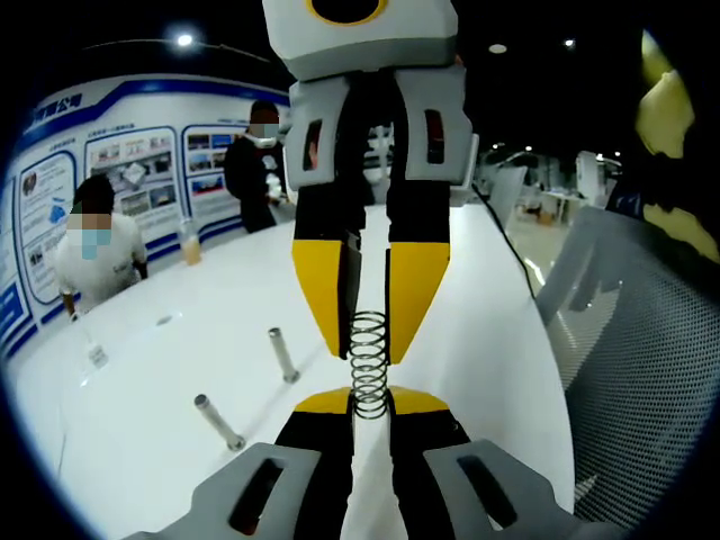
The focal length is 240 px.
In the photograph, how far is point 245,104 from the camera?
1929mm

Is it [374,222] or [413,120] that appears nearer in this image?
[413,120]

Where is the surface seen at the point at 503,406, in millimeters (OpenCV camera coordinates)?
(113, 107, 150)

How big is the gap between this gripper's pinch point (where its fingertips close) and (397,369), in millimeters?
108

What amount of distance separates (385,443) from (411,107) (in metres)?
0.20

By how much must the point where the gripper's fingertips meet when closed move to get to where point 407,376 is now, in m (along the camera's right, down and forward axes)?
(0.036, 0.034, 0.089)

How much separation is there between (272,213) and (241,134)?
151.1 cm

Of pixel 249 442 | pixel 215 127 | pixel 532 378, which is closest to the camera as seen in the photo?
pixel 249 442

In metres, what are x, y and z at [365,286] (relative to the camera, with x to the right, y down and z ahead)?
(0.000, 0.017, 0.400)

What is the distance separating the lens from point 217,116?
167.2 cm

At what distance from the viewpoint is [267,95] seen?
214.9cm

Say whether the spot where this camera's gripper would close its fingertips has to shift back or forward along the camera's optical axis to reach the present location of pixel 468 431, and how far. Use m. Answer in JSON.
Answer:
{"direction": "forward", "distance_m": 0.023}

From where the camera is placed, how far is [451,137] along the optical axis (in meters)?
0.07

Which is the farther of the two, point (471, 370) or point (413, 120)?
point (471, 370)

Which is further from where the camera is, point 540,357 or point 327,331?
point 540,357

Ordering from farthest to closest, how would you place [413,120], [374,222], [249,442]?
[374,222], [249,442], [413,120]

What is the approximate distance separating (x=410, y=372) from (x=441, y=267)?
6.45 inches

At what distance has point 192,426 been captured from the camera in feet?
0.47

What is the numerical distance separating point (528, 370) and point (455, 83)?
9.27 inches

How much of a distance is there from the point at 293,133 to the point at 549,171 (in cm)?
529.0

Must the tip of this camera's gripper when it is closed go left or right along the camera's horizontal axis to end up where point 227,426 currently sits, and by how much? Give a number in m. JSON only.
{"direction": "left", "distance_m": 0.105}

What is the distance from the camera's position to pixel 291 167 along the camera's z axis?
3.56 inches

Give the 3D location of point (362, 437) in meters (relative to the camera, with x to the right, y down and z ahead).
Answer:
(-0.002, 0.120, 0.149)

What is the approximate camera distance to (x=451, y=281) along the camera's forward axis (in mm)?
384

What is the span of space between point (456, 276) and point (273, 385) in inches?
13.16

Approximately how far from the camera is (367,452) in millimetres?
136

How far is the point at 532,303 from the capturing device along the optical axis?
0.28 meters
